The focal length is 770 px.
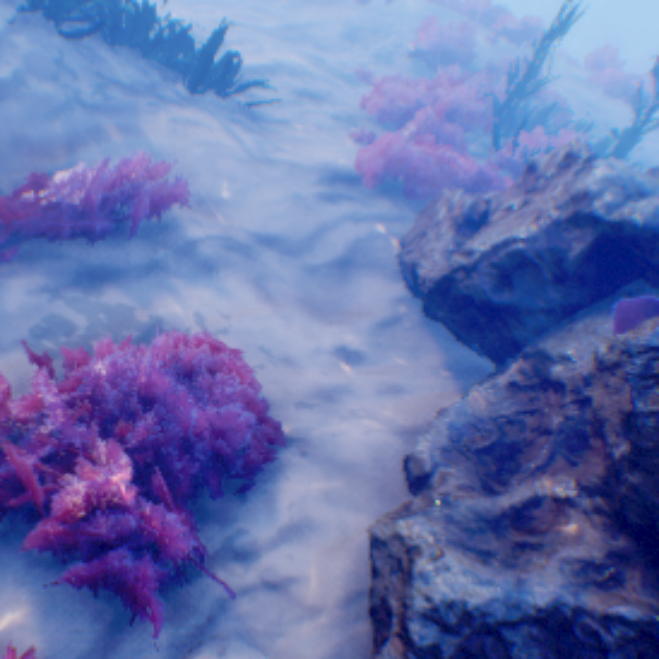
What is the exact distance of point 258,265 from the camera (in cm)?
781

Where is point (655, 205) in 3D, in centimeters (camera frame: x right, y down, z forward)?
(210, -80, 584)

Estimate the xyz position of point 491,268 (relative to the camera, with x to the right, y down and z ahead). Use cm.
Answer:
(117, -44, 635)

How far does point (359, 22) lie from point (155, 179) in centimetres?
1201

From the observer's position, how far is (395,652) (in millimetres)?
3851

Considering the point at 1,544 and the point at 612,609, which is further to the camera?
the point at 1,544

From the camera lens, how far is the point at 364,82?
15331 millimetres

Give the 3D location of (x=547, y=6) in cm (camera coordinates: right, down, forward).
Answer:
(1244, -1938, 5252)

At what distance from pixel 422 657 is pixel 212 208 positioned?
5604 millimetres

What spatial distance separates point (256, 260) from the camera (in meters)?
7.86

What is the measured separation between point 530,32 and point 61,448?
18.0 metres

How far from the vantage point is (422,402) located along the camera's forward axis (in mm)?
6613

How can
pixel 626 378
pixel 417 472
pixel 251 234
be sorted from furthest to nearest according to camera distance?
pixel 251 234 > pixel 417 472 > pixel 626 378

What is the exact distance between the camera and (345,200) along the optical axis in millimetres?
9335

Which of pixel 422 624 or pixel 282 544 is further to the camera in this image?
pixel 282 544

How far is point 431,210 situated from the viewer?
8.44 metres

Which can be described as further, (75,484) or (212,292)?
(212,292)

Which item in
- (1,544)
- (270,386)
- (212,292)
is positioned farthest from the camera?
(212,292)

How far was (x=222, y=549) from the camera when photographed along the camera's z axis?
4.71 m

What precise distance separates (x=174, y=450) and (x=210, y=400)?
471mm

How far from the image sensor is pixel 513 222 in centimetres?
658

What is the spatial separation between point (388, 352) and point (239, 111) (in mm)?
5338

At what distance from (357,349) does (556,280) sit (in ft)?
5.81
